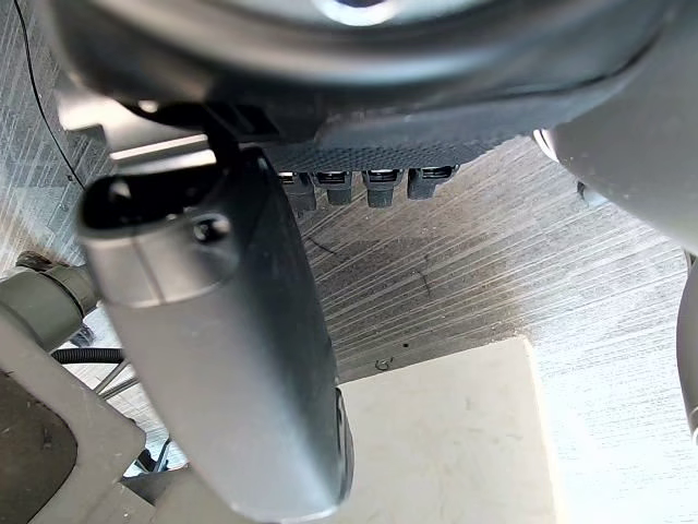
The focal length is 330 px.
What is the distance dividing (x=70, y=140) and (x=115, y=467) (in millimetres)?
959

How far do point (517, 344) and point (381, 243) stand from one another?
400mm

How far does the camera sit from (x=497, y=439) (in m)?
0.626

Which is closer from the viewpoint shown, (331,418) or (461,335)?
(331,418)

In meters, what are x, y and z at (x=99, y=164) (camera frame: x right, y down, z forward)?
(-0.663, -0.258, 0.854)

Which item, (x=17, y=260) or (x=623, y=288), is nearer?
(x=623, y=288)

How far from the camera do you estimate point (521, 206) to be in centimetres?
65.1

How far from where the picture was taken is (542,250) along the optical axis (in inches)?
26.96

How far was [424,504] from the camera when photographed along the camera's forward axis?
61.1 centimetres

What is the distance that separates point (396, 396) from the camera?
0.881 m

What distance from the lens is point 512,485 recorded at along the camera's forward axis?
0.546 metres

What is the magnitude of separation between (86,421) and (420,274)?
2.198 feet

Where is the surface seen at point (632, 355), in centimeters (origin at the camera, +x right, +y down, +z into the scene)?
(63.2, 20.9, 75.6)

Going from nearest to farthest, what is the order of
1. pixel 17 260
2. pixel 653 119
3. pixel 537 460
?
pixel 653 119 < pixel 537 460 < pixel 17 260

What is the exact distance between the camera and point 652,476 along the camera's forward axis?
93.1 cm

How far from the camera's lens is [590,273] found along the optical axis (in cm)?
68.3

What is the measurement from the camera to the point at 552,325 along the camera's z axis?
0.770 m

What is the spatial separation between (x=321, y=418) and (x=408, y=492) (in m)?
0.729

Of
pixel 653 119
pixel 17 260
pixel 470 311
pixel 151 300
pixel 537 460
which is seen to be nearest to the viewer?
pixel 151 300

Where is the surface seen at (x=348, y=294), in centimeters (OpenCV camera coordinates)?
(-2.0, 8.0, 88.1)

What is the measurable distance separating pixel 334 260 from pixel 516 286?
1.409 ft

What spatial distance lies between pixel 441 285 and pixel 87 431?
696mm
